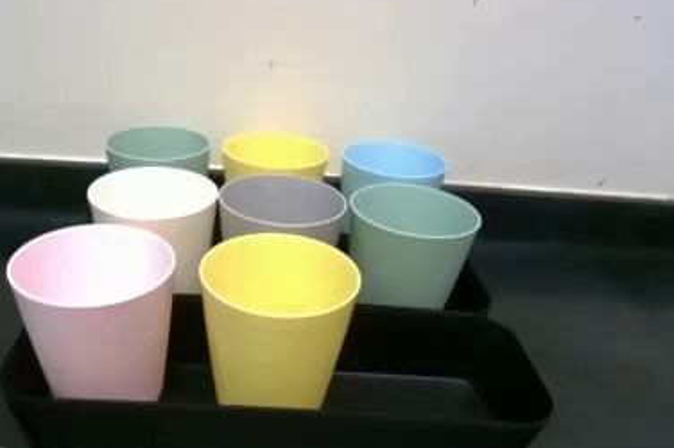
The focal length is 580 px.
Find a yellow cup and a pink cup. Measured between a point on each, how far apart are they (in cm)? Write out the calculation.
Yellow cup: at (278, 276), depth ≈ 30.7 cm
Pink cup: at (90, 271), depth ≈ 29.7 cm
Difference across the image ≈ 9.7 cm
Depth difference = 30.7 − 29.7 = 1.0 cm
Distance = √(difference across the image² + depth difference²) = √(9.7² + 1.0²) = 9.8 cm
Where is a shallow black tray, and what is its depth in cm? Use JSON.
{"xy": [438, 402], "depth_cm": 33.7}
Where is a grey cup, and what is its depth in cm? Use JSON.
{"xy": [269, 203], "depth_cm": 38.6}
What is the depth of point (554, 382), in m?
0.36
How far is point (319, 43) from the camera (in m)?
0.45
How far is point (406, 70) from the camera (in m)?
0.46
